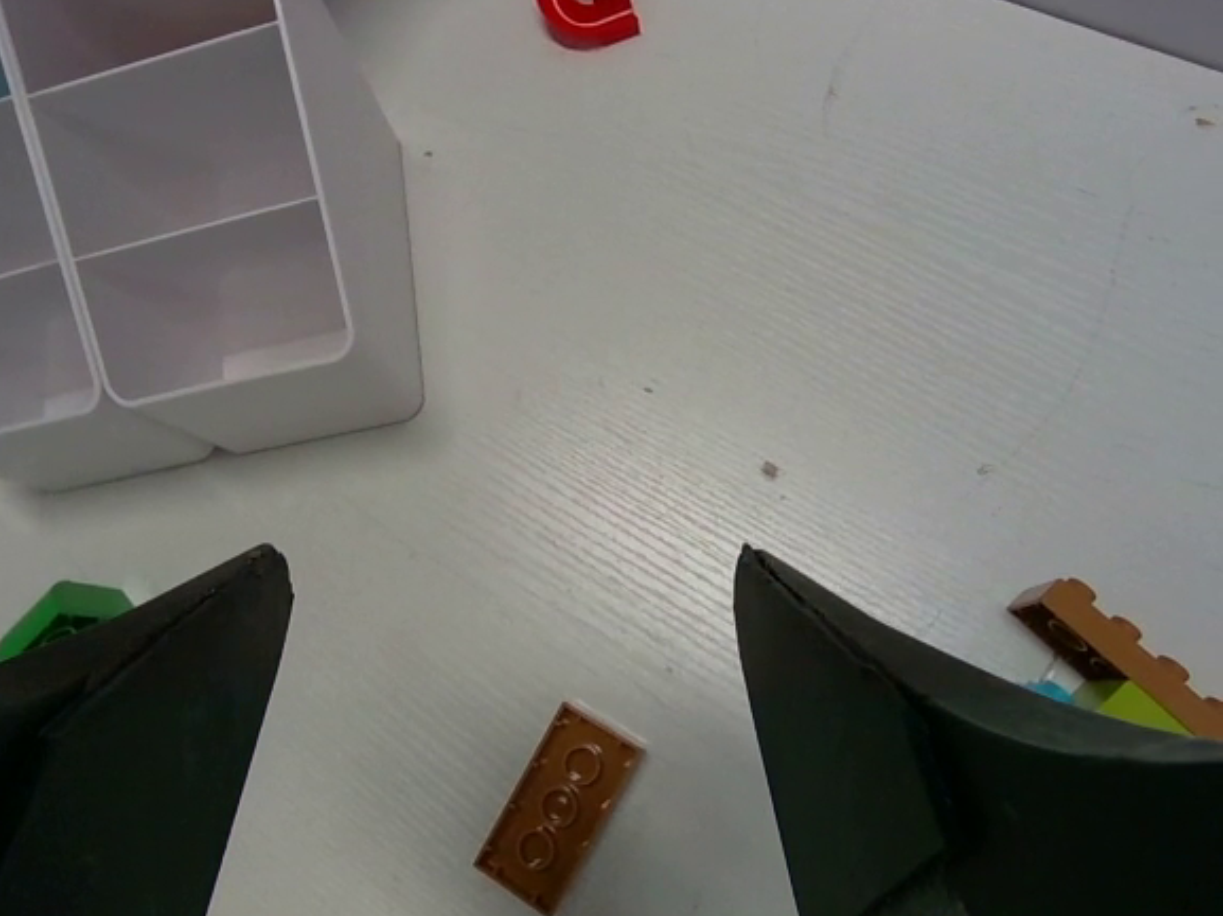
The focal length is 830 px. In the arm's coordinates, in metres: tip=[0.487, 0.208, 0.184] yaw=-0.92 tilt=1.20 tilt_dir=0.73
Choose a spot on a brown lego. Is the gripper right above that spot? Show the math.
Brown lego: at (579, 770)
Where the gripper would land: (621, 655)
Error right in the image ~ -0.014 m
Error up in the image ~ -0.040 m
Image right, in the arm's axes = (cos(yaw), sin(yaw)) = (cos(-0.92), sin(-0.92)) = (0.606, -0.796)
Image up, in the arm's axes = (-sin(yaw), cos(yaw)) = (0.796, 0.606)
Move = error right * image right + error up * image up = -0.014 * (0.606, -0.796) + (-0.040) * (0.796, 0.606) = (-0.040, -0.013) m
New position = tip + move = (0.487, 0.208) + (-0.040, -0.013) = (0.447, 0.195) m
Length of the move = sqrt((-0.040)**2 + (-0.013)**2) = 0.042 m
Lined up (within 0.02 m)? 0.042 >= 0.02, so no
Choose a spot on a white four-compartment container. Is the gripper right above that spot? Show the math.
White four-compartment container: at (143, 263)
Where the gripper would land: (621, 655)
Error right in the image ~ -0.153 m
Error up in the image ~ 0.127 m
Image right, in the arm's axes = (cos(yaw), sin(yaw)) = (cos(-0.92), sin(-0.92)) = (0.606, -0.796)
Image up, in the arm's axes = (-sin(yaw), cos(yaw)) = (0.796, 0.606)
Move = error right * image right + error up * image up = -0.153 * (0.606, -0.796) + 0.127 * (0.796, 0.606) = (0.008, 0.199) m
New position = tip + move = (0.487, 0.208) + (0.008, 0.199) = (0.495, 0.407) m
Length of the move = sqrt(0.008**2 + 0.199**2) = 0.199 m
Lined up (within 0.02 m)? 0.199 >= 0.02, so no
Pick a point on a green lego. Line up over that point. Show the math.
Green lego: at (71, 607)
Where the gripper would land: (621, 655)
Error right in the image ~ -0.204 m
Error up in the image ~ 0.016 m
Image right, in the arm's axes = (cos(yaw), sin(yaw)) = (cos(-0.92), sin(-0.92)) = (0.606, -0.796)
Image up, in the arm's axes = (-sin(yaw), cos(yaw)) = (0.796, 0.606)
Move = error right * image right + error up * image up = -0.204 * (0.606, -0.796) + 0.016 * (0.796, 0.606) = (-0.111, 0.172) m
New position = tip + move = (0.487, 0.208) + (-0.111, 0.172) = (0.376, 0.380) m
Length of the move = sqrt((-0.111)**2 + 0.172**2) = 0.205 m
Lined up already (within 0.02 m)? 0.205 >= 0.02, so no
